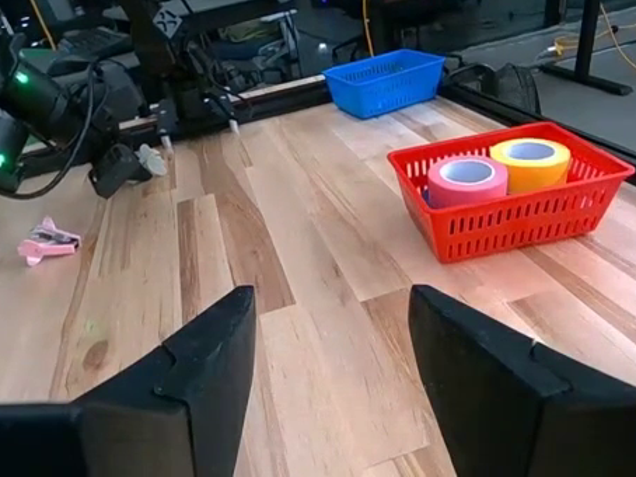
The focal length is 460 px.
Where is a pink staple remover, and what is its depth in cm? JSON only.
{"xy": [49, 243], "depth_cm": 47.3}
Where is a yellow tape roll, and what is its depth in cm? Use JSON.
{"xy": [534, 159], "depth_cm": 37.2}
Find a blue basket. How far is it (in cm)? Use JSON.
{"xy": [376, 84], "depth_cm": 64.5}
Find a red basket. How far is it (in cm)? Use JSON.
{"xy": [541, 216], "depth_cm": 33.7}
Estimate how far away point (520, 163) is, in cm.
35.6
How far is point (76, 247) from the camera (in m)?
0.476
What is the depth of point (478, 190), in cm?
33.8
